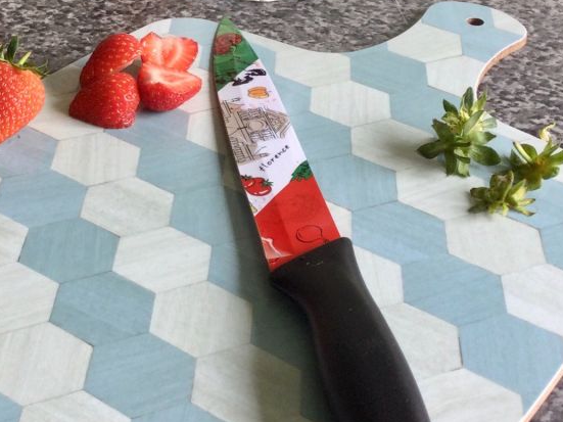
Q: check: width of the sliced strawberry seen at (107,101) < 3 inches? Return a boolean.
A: True
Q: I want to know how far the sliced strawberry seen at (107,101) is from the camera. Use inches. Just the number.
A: 27.1
